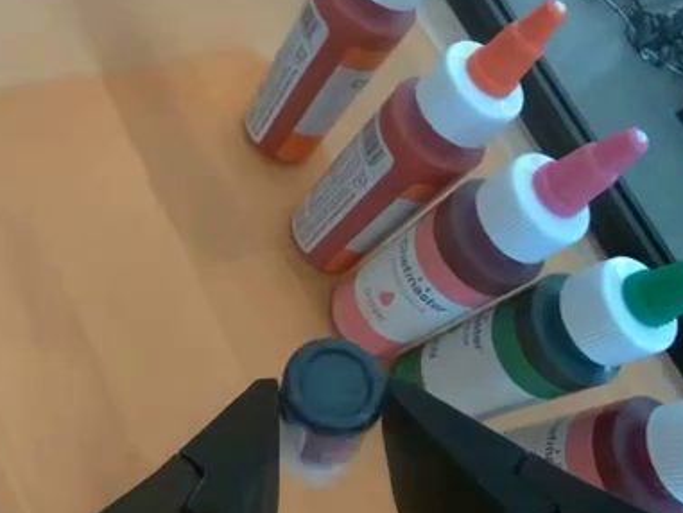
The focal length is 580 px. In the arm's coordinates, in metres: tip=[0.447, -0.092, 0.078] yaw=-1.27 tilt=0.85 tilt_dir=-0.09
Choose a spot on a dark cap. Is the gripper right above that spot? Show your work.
Dark cap: at (332, 388)
Spot straight below the gripper: (331, 399)
Offset right in the image ≈ -0.003 m
Offset up in the image ≈ 0.001 m
Image right, in the arm's axes = (cos(yaw), sin(yaw)) = (cos(-1.27), sin(-1.27)) = (0.296, -0.955)
Image up, in the arm's axes = (-sin(yaw), cos(yaw)) = (0.955, 0.296)
Move = offset right × image right + offset up × image up = -0.003 × (0.296, -0.955) + 0.001 × (0.955, 0.296) = (0.000, 0.003) m
New position = tip + move = (0.447, -0.092) + (0.000, 0.003) = (0.447, -0.089) m
Length of the move = √(0.000² + 0.003²) = 0.003 m
Lined up (within 0.02 m)? 0.003 < 0.02, so yes
